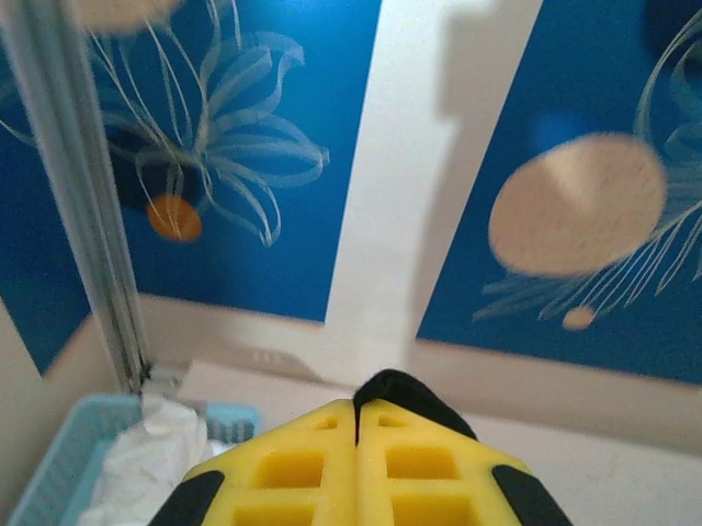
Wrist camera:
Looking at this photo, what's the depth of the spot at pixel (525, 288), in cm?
51.1 cm
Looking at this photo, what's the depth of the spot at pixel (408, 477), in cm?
7.4 cm
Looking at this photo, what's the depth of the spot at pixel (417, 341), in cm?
58.4 cm
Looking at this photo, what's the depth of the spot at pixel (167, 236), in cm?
50.2 cm
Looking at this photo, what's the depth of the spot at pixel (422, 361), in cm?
60.8 cm
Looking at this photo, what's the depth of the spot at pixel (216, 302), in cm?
56.8 cm
